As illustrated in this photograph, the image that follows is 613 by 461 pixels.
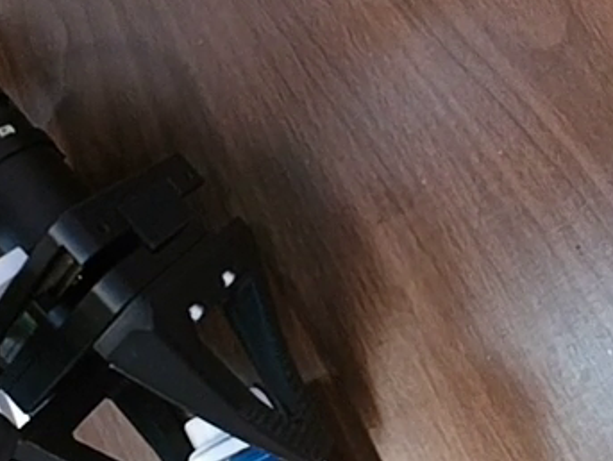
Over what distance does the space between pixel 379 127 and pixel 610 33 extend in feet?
0.302

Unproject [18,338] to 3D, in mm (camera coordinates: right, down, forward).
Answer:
(-80, 30, 155)

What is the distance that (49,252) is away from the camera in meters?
0.139

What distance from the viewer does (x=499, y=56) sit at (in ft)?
0.668

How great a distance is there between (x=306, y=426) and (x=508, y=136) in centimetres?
11.7

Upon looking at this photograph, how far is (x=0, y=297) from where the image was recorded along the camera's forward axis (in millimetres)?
149

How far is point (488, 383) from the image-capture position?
191 mm

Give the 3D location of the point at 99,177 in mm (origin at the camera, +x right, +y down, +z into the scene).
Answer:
(-90, -23, 254)

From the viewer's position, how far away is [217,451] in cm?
19.5

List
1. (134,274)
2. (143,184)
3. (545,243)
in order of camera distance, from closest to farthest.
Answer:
(134,274), (143,184), (545,243)

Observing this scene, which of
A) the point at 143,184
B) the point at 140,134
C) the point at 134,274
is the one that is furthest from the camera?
the point at 140,134

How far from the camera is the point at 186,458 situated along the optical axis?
0.685 feet

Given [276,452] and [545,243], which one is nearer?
[276,452]

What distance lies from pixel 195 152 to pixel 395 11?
0.314ft

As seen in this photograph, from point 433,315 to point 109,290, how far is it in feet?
0.359

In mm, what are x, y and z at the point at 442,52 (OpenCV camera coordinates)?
(49, -65, 211)

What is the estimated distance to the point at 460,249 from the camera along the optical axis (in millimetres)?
200

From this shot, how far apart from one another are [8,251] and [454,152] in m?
0.147

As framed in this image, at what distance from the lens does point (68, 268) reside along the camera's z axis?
0.479 feet

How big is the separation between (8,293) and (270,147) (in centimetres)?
11.4

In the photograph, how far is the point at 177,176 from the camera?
18.0cm

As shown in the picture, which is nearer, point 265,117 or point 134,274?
point 134,274

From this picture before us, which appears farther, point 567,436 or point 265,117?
point 265,117
